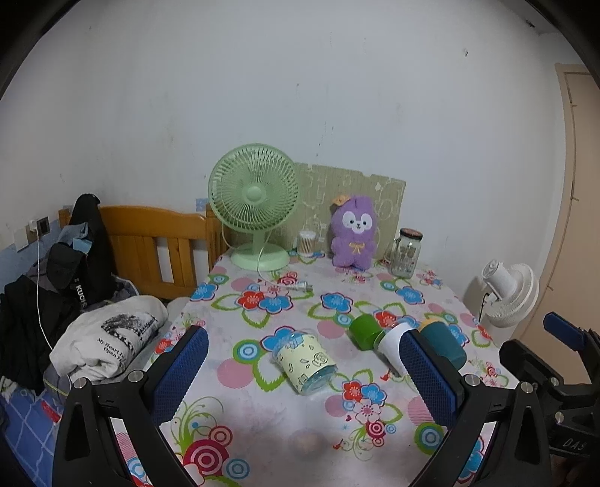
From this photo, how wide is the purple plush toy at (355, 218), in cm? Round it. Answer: Approximately 13 cm
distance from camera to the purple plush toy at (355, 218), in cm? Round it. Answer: Approximately 66 cm
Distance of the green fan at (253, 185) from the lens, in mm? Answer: Approximately 479 mm
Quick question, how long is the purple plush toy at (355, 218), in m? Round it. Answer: Approximately 0.21 m
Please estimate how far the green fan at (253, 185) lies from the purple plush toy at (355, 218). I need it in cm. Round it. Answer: Approximately 32 cm
